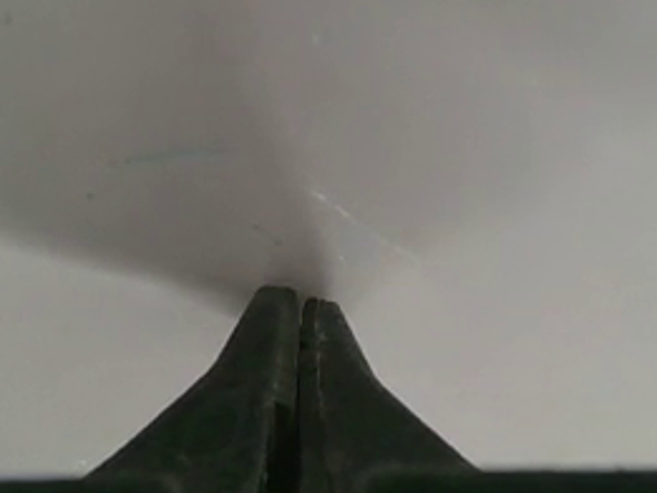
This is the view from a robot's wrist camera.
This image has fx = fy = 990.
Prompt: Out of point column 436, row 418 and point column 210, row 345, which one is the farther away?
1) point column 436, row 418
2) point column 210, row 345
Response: 1)

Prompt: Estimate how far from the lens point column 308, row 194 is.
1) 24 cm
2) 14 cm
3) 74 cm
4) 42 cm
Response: 2)

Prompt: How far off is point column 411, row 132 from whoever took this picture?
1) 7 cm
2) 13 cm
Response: 2)

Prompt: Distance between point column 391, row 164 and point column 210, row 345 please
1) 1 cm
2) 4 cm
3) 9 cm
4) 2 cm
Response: 2)

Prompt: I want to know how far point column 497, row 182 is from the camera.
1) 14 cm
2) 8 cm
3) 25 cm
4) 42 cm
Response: 1)

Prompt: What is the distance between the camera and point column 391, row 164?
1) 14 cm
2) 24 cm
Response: 1)

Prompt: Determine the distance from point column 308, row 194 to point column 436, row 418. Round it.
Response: 6 cm.

